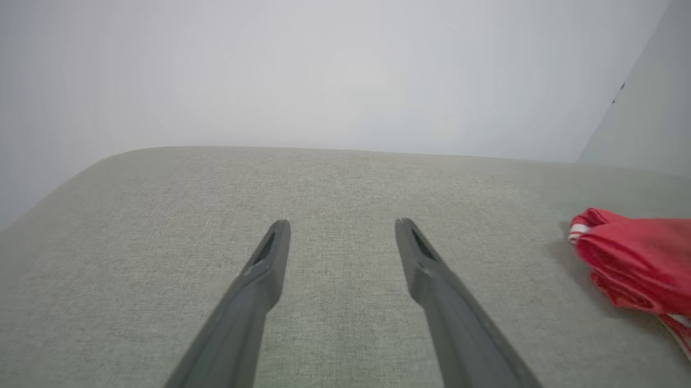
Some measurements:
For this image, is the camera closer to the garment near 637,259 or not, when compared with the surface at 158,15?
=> yes
